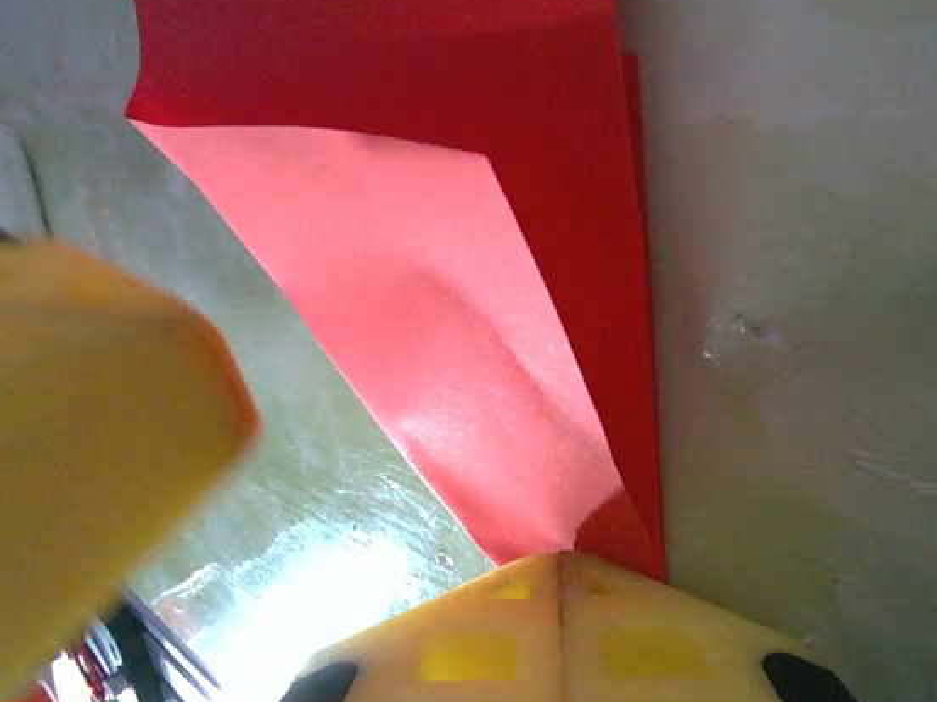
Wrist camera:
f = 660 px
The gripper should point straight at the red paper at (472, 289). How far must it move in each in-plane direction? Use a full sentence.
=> Aiming the tool tip at the red paper at (472, 289) without moving forward requires 1.1 cm to the left and 4.1 cm up.
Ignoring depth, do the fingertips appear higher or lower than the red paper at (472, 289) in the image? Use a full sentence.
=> In the image, the fingertips appear lower than the red paper at (472, 289).
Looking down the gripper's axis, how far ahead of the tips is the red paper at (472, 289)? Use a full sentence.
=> Ignoring sideways offset, the red paper at (472, 289) is ahead of the fingertips along the gripper's axis by 1.0 cm.
